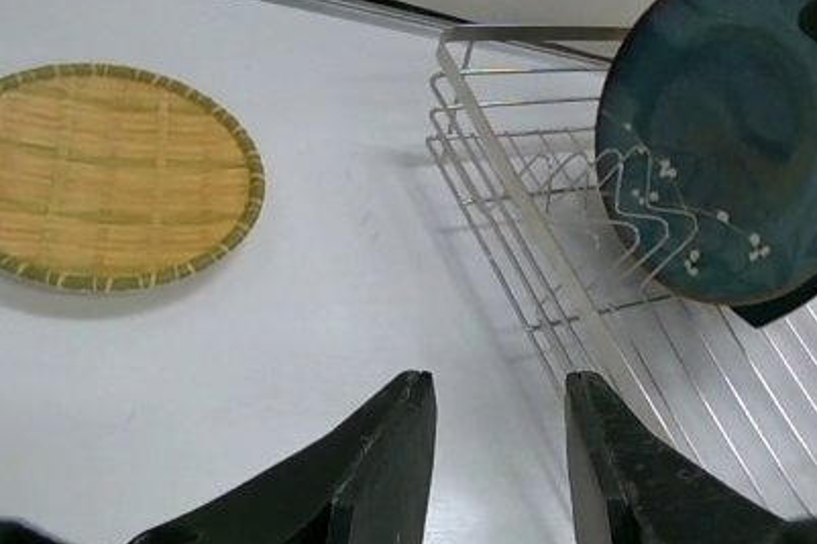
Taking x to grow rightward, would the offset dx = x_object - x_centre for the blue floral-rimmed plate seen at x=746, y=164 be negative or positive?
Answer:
positive
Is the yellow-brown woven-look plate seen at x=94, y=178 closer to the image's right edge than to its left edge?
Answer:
no
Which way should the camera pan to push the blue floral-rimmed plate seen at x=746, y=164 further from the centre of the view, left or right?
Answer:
left
